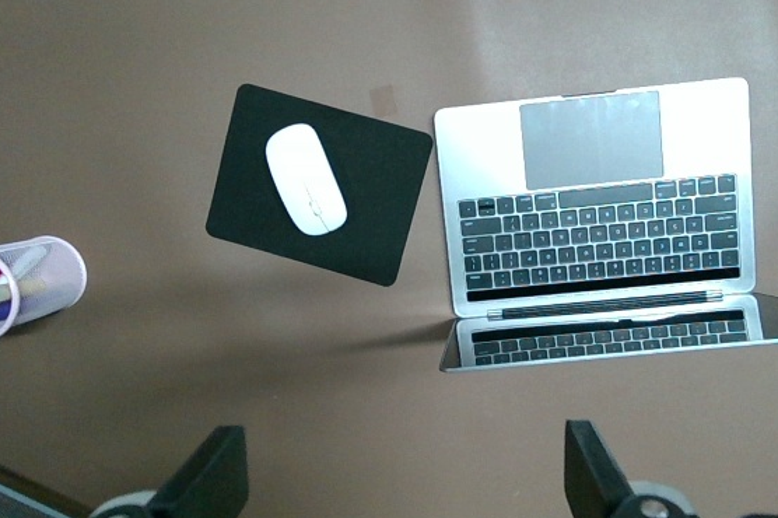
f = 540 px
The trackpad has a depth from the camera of 526 mm.
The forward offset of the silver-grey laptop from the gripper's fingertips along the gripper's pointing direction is 375 mm.
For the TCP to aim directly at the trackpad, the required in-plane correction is 161 mm right and 118 mm up.
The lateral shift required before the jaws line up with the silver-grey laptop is 163 mm right.
